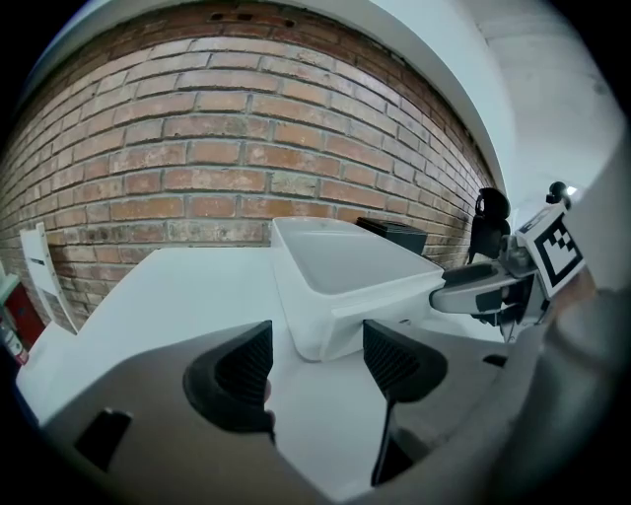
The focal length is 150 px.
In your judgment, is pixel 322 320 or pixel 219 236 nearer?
pixel 322 320

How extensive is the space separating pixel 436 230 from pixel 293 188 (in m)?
0.72

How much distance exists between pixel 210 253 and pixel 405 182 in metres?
0.61

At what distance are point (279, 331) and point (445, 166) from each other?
33.41 inches

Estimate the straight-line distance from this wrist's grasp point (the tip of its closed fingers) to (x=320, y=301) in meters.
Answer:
0.02

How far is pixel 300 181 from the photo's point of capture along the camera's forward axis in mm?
331

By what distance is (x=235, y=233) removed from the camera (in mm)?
320

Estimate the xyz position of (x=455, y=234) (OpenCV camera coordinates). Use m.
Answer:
(0.878, -0.102, 0.752)

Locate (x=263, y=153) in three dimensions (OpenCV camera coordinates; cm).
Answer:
(-11.7, -20.9, 27.7)

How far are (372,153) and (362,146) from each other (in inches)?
1.49

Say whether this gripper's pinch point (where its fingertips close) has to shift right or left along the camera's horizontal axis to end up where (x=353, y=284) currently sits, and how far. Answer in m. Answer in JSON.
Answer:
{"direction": "right", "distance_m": 0.019}

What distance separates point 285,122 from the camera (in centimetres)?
26.4

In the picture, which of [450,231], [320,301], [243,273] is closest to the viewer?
[320,301]

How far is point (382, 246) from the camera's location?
0.738 ft

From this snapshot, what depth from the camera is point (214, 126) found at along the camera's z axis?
0.21m

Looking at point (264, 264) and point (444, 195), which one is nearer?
point (264, 264)

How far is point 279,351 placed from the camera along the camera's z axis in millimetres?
128

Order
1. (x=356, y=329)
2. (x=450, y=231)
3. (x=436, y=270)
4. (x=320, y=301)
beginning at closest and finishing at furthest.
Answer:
(x=320, y=301) < (x=356, y=329) < (x=436, y=270) < (x=450, y=231)

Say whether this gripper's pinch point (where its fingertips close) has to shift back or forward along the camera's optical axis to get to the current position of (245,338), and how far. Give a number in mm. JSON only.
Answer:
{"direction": "back", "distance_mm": 51}

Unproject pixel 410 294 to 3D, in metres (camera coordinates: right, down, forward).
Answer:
(0.079, 0.038, 0.112)

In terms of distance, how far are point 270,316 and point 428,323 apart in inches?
8.73

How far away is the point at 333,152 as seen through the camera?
0.33 meters

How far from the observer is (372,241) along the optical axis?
24.1 cm

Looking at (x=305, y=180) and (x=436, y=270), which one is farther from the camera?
(x=305, y=180)

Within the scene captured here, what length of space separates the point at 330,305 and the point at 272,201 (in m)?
0.30

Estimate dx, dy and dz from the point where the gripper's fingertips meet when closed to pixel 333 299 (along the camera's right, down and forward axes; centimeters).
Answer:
(0.3, -2.0, -1.3)

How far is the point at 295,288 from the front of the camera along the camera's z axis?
136 millimetres
